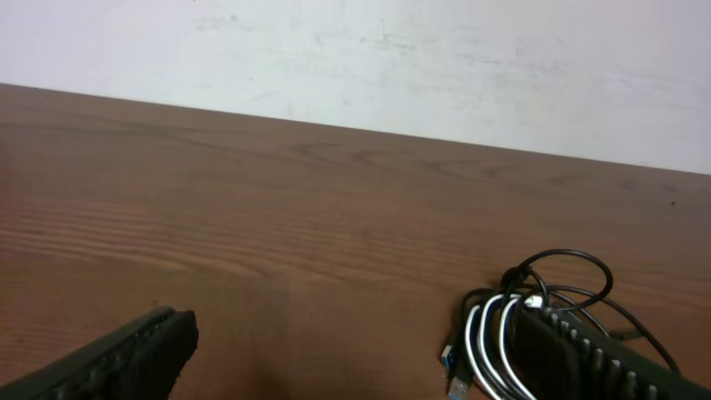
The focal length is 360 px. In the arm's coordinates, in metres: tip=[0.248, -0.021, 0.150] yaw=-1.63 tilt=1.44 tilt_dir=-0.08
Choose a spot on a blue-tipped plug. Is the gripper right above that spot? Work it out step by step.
Blue-tipped plug: at (454, 370)
Where the gripper would land: below the image
Gap right in the image ~ 0.099 m
Gap up in the image ~ 0.092 m
Image right, in the arm's axes = (cos(yaw), sin(yaw)) = (cos(-1.63), sin(-1.63)) = (-0.059, -0.998)
Image up, in the arm's axes = (-sin(yaw), cos(yaw)) = (0.998, -0.059)
Move = gap right * image right + gap up * image up = 0.099 * (-0.059, -0.998) + 0.092 * (0.998, -0.059) = (0.086, -0.104) m
New position = tip + move = (0.248, -0.021) + (0.086, -0.104) = (0.334, -0.125) m
Distance to move = sqrt(0.086**2 + (-0.104)**2) = 0.135 m
Lined up (within 0.02 m)? 0.135 >= 0.02, so no
